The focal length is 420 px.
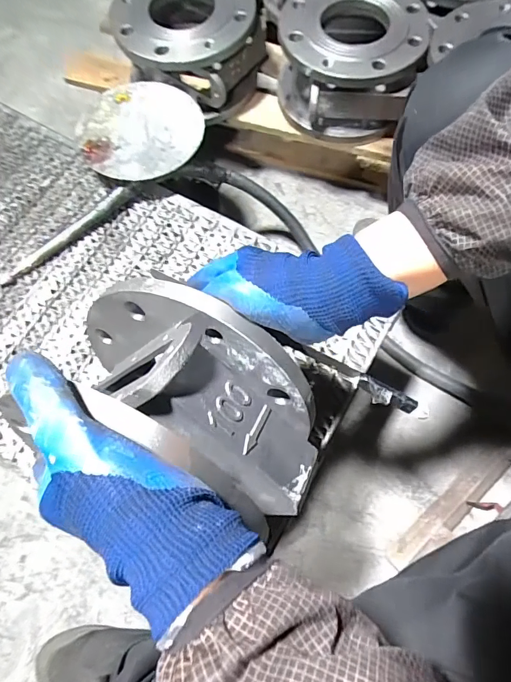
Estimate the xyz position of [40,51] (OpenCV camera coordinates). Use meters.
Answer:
(-0.462, -0.622, 0.911)

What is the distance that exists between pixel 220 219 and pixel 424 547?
0.517 meters

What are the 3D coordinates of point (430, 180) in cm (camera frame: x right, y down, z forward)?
(10.5, -9.6, 25.4)

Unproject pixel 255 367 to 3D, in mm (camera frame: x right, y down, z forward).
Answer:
(0, 19, 308)

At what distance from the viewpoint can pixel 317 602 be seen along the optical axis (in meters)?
0.181

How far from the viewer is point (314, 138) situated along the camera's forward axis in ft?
2.287

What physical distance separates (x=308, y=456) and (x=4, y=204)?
535mm

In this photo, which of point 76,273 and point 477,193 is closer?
point 477,193

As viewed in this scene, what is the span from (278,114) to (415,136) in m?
0.426

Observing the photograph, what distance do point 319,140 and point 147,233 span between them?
33.5 centimetres

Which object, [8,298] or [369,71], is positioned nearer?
[8,298]

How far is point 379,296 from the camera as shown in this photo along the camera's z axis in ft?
0.894

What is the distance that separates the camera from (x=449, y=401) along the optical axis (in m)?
0.677

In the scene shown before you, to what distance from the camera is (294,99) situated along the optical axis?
0.730 meters

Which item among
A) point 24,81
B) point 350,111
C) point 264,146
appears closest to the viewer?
point 350,111

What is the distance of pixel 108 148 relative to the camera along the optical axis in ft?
1.795

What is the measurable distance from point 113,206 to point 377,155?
43.2cm

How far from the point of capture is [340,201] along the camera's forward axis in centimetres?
81.3

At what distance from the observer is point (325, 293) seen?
0.272m

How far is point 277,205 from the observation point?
0.698 meters

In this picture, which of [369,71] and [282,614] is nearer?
[282,614]

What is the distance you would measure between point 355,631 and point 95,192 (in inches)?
22.98

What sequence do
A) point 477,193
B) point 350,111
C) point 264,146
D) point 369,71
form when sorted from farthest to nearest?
point 264,146 → point 350,111 → point 369,71 → point 477,193
